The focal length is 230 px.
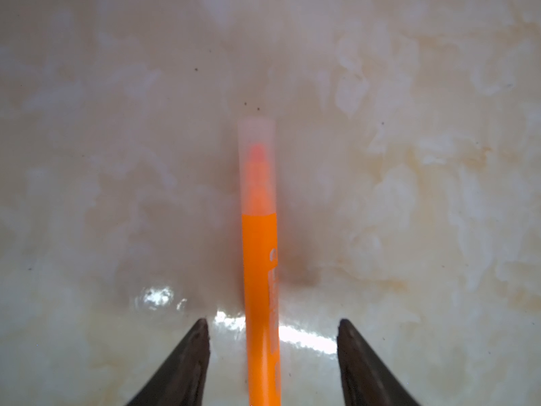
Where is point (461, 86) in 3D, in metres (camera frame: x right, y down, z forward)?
(0.092, -0.052, 0.108)

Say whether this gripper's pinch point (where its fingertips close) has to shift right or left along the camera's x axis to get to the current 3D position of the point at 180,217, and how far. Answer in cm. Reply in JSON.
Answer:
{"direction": "left", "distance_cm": 4.1}

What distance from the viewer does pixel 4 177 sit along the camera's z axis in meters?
0.091

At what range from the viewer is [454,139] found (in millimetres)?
111

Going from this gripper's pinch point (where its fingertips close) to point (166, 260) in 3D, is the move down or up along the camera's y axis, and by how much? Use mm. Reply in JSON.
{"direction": "up", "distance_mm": 26}

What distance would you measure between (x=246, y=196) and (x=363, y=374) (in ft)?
0.228

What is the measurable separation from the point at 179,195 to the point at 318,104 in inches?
2.85

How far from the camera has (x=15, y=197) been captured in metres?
0.093

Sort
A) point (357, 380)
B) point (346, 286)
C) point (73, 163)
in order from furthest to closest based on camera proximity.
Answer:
point (346, 286), point (73, 163), point (357, 380)

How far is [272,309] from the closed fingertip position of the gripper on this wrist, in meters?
0.008

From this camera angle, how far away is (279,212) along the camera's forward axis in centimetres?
10.6

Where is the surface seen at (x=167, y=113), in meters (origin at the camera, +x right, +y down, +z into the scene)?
(-0.043, -0.035, 0.095)

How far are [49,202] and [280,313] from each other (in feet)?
0.364

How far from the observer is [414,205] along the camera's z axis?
4.48 inches

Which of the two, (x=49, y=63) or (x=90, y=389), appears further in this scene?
(x=90, y=389)

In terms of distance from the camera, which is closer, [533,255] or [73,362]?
[73,362]

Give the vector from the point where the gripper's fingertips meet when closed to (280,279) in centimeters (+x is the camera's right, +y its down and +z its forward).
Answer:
(0.4, -1.5, 1.5)

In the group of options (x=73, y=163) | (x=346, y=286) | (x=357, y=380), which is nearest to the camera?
(x=357, y=380)

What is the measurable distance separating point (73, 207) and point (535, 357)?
26.3 centimetres

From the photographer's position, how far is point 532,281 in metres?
0.129

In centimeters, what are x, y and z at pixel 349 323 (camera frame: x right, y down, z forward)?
(3.1, 4.5, 9.0)

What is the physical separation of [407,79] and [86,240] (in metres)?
0.158

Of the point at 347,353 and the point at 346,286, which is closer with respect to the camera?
the point at 347,353

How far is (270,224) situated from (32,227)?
0.099 metres

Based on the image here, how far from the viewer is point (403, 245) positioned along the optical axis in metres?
0.116

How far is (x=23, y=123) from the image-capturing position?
0.294ft

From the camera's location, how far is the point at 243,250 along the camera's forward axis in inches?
3.86
